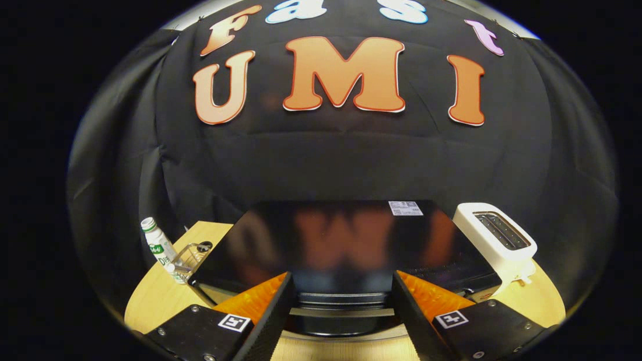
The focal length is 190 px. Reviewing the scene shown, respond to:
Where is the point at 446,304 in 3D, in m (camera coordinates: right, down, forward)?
(0.069, 0.077, 0.066)

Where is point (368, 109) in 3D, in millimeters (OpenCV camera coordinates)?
(123, -225, 481)

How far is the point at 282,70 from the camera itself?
46.7 centimetres

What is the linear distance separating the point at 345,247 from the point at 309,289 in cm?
6.6

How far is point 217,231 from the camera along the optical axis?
0.524m

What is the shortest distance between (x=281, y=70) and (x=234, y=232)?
0.513 meters

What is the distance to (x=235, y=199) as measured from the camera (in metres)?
0.671

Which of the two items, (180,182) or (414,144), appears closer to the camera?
(414,144)

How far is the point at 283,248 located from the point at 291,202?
0.113 meters

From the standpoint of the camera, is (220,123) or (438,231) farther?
(220,123)

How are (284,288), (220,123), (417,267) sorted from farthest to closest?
(220,123) > (417,267) > (284,288)

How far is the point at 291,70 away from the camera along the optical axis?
18.27 inches

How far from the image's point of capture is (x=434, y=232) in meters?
0.191

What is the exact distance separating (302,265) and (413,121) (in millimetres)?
509

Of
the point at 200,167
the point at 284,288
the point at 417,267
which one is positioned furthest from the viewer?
the point at 200,167

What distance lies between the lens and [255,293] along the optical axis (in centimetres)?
9.9

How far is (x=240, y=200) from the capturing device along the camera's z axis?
0.666 meters

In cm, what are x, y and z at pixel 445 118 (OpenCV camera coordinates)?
(36.0, -22.5, 45.5)

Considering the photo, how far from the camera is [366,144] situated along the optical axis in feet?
1.698

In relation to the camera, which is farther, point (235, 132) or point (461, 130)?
point (235, 132)

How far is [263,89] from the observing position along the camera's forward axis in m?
0.496

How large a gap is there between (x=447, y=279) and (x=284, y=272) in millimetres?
150

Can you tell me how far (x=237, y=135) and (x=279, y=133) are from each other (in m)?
0.149
